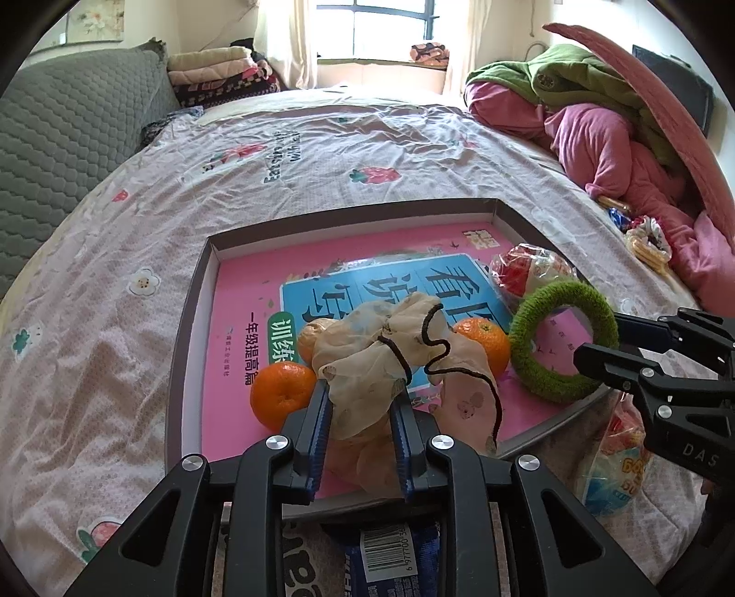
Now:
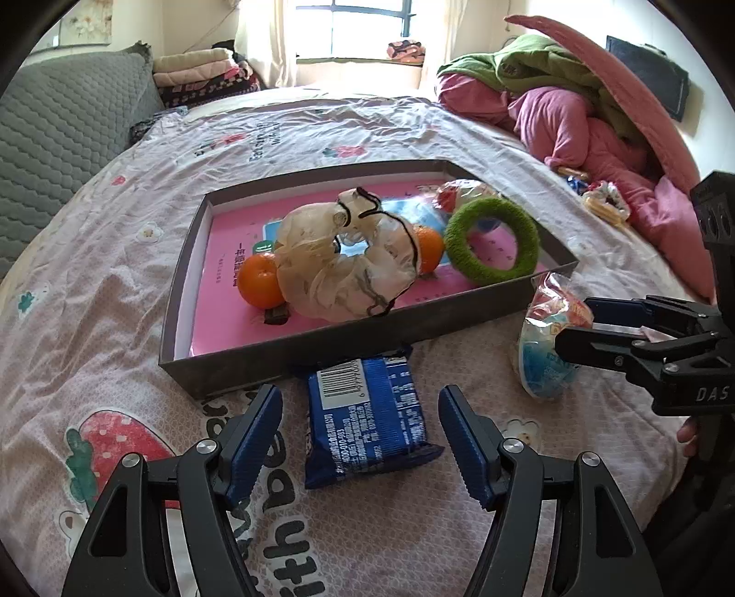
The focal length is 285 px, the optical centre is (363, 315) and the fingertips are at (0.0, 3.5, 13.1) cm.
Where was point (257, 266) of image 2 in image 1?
[276, 391]
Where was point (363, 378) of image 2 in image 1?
[412, 554]
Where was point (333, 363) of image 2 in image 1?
[376, 525]
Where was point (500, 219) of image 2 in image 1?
[574, 306]
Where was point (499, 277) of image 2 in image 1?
[569, 395]
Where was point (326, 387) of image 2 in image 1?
[370, 562]
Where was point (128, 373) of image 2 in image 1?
[133, 475]
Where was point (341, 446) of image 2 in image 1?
out of view
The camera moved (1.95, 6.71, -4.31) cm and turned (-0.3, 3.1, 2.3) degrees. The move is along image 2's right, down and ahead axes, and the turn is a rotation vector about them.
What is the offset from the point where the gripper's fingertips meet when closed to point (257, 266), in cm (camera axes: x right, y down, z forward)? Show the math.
In image 1: (276, 391)
Lens distortion: small
Without the rotation = (276, 391) rotated by (0.3, -3.1, -2.3) degrees = (262, 395)
Parallax in y = 395 - 266 = 129 px
Pixels from centre = 395 - 315 = 80 px
Depth = (focal length × move down - pixels from centre × move ahead) / parallax = (285 × 6.71 - 80 × (-4.31)) / 129 = (1912.35 - (-344.8)) / 129 = 2257.15 / 129 = 17.5 cm
Right of the camera ≈ -6.9 cm
Down from the camera ≈ -3.2 cm
Offset = (right, down, depth) - fingertips = (-6.9, -3.2, 17.5) - (0.0, 3.5, 13.1) = (-6.9, -6.7, 4.4) cm
Between the fingers? no
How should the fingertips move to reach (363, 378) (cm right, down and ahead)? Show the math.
In image 1: (412, 554)
Lens distortion: too large to triangulate
Depth by eye ≈ 13.0 cm
Right of the camera = (x - centre x) × depth / focal length = (363 - 363) × 13.0 / 285 = 0.0 cm
Down from the camera = (y - centre y) × depth / focal length = (378 - 315) × 13.0 / 285 = 2.9 cm
Offset = (right, down, depth) - fingertips = (0.0, 2.9, 13.0) - (0.0, 3.5, 13.1) = (0.0, -0.6, -0.1) cm
Between the fingers? yes
